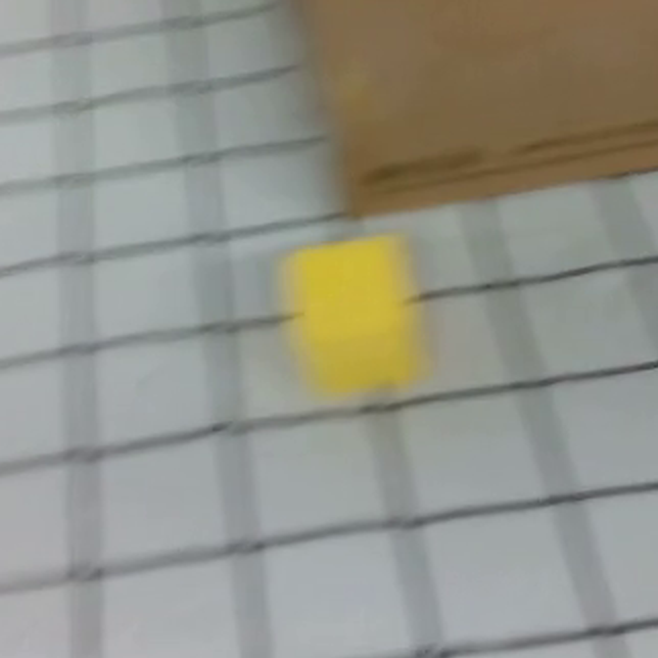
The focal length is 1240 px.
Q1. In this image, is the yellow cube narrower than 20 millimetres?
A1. No

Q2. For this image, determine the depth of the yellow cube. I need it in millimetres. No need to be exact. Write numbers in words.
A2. Three hundred eighty millimetres

